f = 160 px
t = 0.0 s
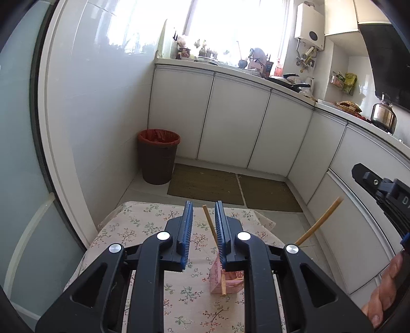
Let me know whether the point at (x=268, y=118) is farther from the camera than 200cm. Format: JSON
{"answer": false}
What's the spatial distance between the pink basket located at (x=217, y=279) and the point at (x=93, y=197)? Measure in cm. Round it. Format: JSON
{"answer_cm": 56}
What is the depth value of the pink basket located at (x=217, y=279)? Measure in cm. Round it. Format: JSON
{"answer_cm": 25}
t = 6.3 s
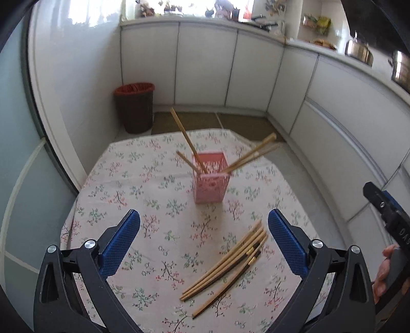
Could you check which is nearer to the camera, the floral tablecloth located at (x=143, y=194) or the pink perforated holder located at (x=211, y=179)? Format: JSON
{"answer": "pink perforated holder"}
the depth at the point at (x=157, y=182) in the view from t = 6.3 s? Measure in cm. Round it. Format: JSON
{"answer_cm": 40}
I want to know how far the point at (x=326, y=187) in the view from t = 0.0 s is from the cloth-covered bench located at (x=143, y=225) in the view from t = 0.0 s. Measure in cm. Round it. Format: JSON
{"answer_cm": 101}
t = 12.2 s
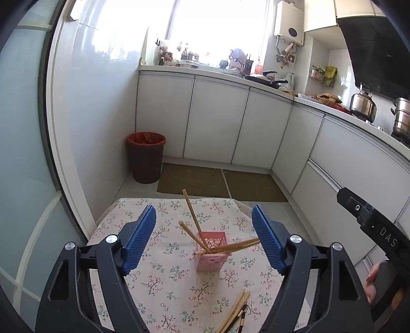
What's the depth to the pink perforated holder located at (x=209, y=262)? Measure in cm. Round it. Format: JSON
{"answer_cm": 34}
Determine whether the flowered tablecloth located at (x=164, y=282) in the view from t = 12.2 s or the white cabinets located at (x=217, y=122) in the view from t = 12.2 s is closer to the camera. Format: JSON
{"answer": "flowered tablecloth"}
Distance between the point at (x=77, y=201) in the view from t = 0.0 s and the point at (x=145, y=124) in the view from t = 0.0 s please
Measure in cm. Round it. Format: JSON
{"answer_cm": 85}
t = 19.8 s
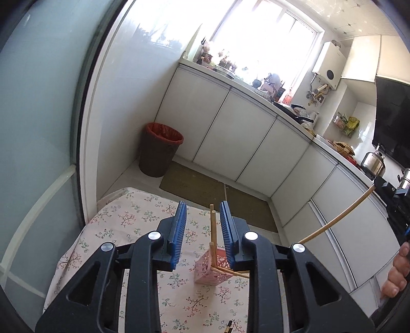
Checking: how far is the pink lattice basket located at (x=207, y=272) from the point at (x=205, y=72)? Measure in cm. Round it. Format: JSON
{"answer_cm": 107}
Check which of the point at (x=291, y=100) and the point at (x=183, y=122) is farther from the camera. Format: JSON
{"answer": "point at (x=291, y=100)"}
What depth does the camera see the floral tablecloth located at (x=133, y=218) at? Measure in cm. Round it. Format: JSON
{"answer_cm": 43}
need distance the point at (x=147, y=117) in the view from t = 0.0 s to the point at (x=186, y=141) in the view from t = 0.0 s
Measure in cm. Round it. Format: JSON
{"answer_cm": 34}
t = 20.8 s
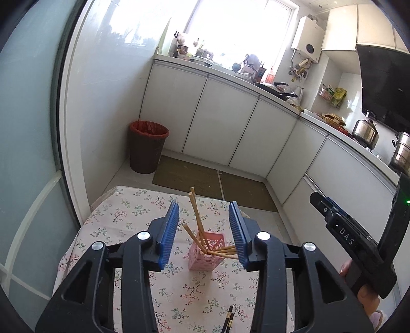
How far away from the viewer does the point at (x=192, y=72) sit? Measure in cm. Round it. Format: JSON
{"answer_cm": 93}
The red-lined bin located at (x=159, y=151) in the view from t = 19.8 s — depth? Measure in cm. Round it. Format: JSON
{"answer_cm": 92}
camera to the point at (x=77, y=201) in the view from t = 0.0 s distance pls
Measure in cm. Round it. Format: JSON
{"answer_cm": 27}
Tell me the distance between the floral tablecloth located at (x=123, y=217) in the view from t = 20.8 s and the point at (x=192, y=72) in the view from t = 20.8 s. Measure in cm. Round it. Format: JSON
{"answer_cm": 96}
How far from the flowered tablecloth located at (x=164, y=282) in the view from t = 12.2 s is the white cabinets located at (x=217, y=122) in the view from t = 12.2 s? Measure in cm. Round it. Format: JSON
{"answer_cm": 105}
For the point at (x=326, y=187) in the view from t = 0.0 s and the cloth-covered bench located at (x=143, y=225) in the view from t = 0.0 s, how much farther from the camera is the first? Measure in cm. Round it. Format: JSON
{"answer_cm": 36}
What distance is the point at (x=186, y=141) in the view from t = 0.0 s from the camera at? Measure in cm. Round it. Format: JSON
{"answer_cm": 114}
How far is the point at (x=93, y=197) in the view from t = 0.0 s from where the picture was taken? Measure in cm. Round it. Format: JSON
{"answer_cm": 52}
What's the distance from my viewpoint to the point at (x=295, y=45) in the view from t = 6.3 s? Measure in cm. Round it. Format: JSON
{"answer_cm": 73}
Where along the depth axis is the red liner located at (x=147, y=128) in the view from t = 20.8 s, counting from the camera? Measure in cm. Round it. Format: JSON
{"answer_cm": 105}
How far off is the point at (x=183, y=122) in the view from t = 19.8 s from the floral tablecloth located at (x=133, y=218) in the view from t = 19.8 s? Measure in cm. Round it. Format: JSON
{"answer_cm": 84}
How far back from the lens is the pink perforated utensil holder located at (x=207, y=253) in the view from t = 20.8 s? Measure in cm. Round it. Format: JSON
{"answer_cm": 33}
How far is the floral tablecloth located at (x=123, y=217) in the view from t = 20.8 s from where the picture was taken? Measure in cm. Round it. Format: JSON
{"answer_cm": 42}
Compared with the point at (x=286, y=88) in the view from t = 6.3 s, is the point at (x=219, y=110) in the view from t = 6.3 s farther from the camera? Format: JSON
{"answer": true}
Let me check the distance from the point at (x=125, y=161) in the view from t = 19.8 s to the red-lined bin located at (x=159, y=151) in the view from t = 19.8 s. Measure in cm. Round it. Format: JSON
{"answer_cm": 22}
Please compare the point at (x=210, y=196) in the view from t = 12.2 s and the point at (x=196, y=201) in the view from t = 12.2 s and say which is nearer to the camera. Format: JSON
{"answer": "point at (x=196, y=201) in the view from t = 12.2 s"}
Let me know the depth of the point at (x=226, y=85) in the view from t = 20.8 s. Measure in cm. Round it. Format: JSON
{"answer_cm": 99}
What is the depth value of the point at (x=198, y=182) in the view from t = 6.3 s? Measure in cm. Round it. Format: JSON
{"answer_cm": 31}
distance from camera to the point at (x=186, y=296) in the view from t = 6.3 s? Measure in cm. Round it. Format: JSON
{"answer_cm": 22}
